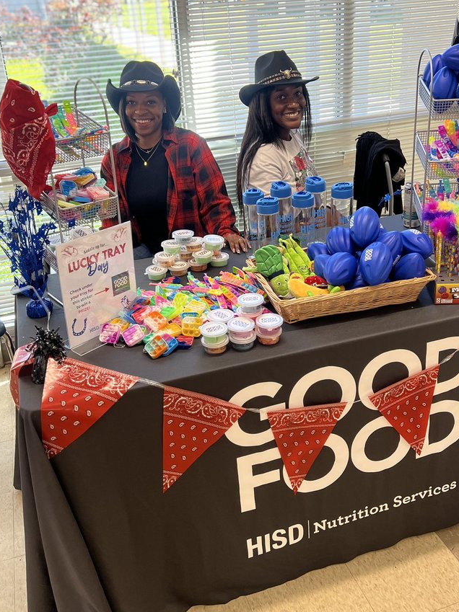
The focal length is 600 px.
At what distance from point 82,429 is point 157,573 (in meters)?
0.51

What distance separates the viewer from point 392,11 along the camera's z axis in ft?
10.9

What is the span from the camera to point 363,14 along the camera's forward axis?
328 cm

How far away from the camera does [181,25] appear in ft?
9.85

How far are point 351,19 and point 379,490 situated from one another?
2.61 meters

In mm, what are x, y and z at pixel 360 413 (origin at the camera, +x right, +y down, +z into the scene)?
(369, 300, 1706)

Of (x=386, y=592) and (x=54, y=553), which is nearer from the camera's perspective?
(x=54, y=553)

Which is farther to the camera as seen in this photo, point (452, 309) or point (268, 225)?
point (268, 225)

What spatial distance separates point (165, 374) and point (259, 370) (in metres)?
0.24

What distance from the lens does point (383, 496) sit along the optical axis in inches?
73.0

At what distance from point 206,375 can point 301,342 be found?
27 cm

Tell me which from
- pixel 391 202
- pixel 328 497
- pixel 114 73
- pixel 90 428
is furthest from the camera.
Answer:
pixel 114 73

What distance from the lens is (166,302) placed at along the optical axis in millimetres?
1802

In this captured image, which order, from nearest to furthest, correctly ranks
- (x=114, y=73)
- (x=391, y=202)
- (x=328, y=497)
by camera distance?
1. (x=328, y=497)
2. (x=391, y=202)
3. (x=114, y=73)

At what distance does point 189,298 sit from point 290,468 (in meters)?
0.56

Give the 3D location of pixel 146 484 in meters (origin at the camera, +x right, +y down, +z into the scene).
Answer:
(-0.21, 0.45, 1.58)

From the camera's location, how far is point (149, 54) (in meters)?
3.01

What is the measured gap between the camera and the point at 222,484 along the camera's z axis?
1658 millimetres

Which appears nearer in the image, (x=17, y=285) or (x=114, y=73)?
(x=17, y=285)

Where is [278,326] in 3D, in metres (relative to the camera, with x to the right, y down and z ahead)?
(0.13, 0.05, 1.58)

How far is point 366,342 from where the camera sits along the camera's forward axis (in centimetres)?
161

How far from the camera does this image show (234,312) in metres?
1.70

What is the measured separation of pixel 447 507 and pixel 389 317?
0.71m
